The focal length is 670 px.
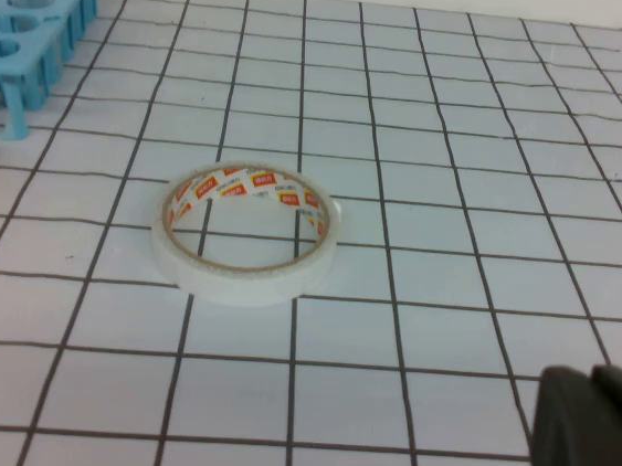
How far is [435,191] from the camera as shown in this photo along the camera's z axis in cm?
47.1

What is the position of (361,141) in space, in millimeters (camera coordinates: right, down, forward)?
(39, -69, 505)

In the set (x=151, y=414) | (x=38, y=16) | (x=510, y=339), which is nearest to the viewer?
(x=151, y=414)

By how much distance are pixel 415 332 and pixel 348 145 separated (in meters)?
0.18

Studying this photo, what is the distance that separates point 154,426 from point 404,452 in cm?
11.6

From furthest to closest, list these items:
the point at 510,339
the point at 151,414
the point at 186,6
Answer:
1. the point at 186,6
2. the point at 510,339
3. the point at 151,414

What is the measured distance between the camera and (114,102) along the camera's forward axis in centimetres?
49.5

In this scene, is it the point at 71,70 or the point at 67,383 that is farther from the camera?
the point at 71,70

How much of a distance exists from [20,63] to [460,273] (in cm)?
29.6

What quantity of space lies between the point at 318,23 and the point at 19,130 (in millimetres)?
317

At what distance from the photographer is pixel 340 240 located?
1.371 feet

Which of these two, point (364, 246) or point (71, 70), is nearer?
point (364, 246)

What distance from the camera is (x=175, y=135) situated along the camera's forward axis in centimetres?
47.5

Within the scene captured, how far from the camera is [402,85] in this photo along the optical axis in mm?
582

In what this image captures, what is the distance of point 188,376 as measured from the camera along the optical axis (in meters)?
0.33

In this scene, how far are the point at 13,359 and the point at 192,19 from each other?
388 mm

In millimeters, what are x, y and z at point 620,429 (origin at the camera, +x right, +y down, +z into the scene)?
(41, 26, 90)

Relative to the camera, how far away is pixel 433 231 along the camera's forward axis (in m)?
0.44

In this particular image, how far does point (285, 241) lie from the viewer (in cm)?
40.8

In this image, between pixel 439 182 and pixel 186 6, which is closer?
pixel 439 182

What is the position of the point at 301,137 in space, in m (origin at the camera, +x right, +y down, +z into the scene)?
(-0.007, -0.072, 0.498)

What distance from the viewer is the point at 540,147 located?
0.54 metres

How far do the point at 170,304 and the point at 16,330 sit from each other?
0.249ft
